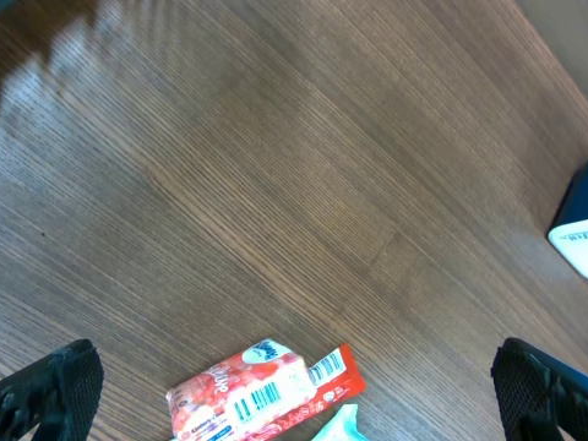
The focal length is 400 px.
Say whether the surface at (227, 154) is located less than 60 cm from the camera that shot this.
yes
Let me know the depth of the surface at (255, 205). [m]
Estimated at 0.271 m.
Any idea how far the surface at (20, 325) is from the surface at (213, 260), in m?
0.109 m or so.
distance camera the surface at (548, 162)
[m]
That's 0.391 m.
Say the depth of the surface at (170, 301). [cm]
I'd estimate 24.4 cm.
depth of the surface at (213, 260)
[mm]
Around 257 mm.
